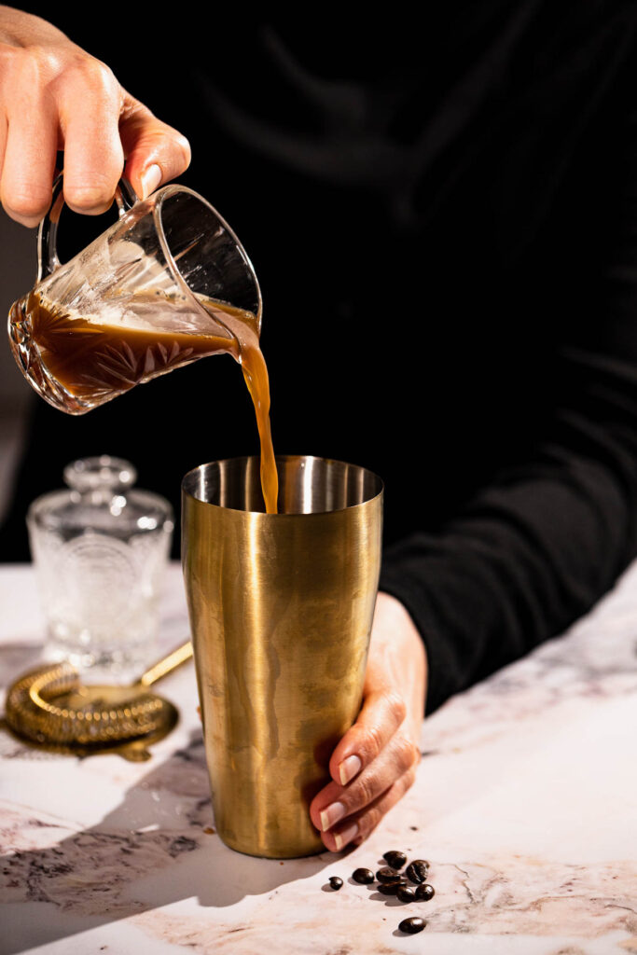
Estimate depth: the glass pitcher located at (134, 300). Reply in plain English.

The glass pitcher located at (134, 300) appears at a camera distance of 66.3 centimeters.

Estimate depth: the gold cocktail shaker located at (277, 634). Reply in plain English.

The gold cocktail shaker located at (277, 634) appears at a camera distance of 64.1 centimeters.

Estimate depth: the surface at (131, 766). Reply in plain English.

The surface at (131, 766) appears at a camera distance of 72.8 centimeters.

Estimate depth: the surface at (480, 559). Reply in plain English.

The surface at (480, 559) appears at a camera distance of 89.0 centimeters.

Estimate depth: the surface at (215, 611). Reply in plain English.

The surface at (215, 611) appears at a camera distance of 64.9 centimeters.

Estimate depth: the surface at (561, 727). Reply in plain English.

The surface at (561, 727) appears at a camera distance of 77.3 centimeters.

